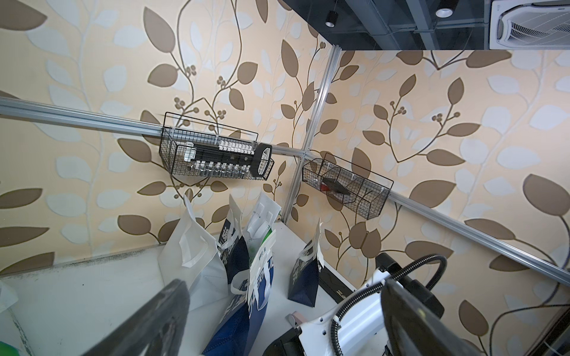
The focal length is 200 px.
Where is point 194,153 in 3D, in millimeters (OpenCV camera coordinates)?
(-264, -66, 585)

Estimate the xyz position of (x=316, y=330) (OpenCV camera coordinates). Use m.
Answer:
(0.052, 0.227, 0.315)

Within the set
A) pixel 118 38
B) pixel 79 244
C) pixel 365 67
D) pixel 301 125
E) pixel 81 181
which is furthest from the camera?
pixel 301 125

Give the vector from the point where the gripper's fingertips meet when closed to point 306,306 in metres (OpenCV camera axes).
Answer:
(0.077, 0.372, 0.603)

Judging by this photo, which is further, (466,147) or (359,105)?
(359,105)

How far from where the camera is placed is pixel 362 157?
0.923m

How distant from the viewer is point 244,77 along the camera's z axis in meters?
0.771

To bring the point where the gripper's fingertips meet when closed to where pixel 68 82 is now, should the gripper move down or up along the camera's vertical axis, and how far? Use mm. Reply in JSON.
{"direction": "up", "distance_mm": 267}

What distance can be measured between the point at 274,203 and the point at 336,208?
16.04 inches

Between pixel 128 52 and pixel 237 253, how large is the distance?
627mm

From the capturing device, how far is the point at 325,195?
106.8 centimetres

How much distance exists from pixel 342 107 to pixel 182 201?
839 millimetres

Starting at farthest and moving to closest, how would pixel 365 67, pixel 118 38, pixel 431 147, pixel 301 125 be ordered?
pixel 301 125 → pixel 365 67 → pixel 431 147 → pixel 118 38

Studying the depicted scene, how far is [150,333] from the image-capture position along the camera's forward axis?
7.1 cm

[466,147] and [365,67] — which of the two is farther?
[365,67]

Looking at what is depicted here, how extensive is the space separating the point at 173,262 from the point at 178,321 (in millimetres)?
628

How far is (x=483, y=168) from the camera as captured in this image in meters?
0.637

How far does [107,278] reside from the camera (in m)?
0.583

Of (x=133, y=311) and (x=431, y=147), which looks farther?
(x=431, y=147)

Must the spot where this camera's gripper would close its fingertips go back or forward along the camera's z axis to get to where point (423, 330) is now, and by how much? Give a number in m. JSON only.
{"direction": "back", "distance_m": 0.028}

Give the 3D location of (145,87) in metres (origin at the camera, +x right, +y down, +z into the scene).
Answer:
(-0.408, -0.249, 0.583)

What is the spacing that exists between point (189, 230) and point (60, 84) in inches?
18.26

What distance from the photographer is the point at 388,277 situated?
358mm

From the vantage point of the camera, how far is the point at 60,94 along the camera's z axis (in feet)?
1.583

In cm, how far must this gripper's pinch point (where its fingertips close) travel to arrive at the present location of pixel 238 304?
44.7

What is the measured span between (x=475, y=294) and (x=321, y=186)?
2.018ft

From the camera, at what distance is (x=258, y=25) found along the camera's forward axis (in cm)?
73.6
